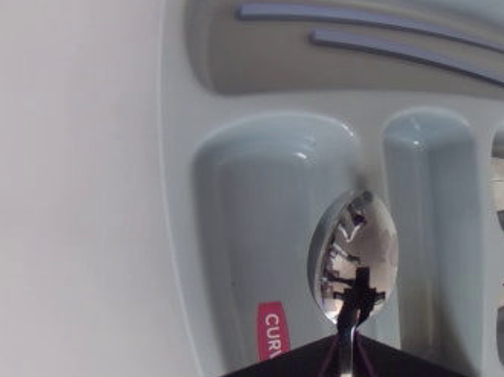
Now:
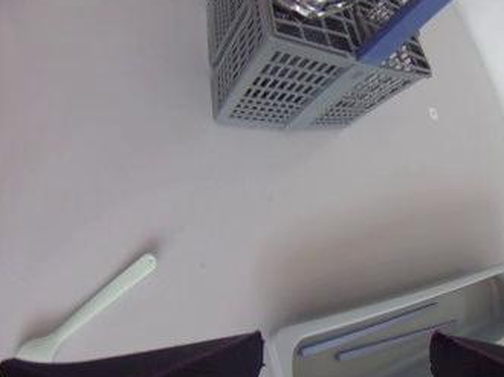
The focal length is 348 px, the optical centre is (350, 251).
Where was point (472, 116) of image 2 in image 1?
out of view
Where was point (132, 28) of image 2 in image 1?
out of view
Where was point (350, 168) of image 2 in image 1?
out of view
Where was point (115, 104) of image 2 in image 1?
out of view
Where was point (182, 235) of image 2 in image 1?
out of view
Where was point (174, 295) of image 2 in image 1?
out of view
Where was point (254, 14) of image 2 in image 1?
out of view
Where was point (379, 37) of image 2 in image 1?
out of view
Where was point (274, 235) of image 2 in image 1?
out of view
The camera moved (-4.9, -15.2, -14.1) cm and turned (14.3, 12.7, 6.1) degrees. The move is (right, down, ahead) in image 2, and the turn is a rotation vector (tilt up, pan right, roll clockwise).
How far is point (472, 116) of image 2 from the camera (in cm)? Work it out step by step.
In image 1: out of view, so can't triangulate
Estimated depth ≈ 53.1 cm
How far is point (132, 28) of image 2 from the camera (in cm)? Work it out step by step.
In image 1: out of view, so can't triangulate
Estimated depth ≈ 22.0 cm
